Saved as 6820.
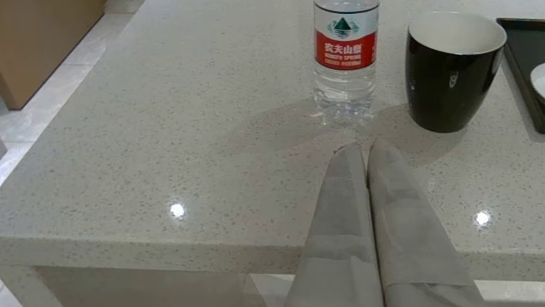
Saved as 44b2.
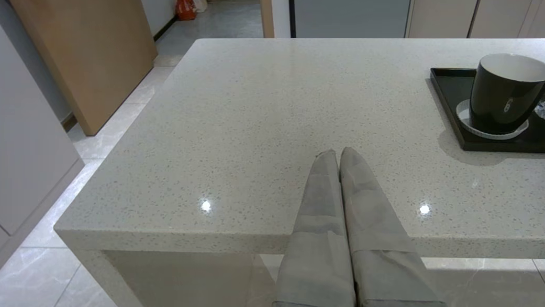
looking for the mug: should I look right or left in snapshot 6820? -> right
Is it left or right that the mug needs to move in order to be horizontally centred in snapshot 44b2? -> left
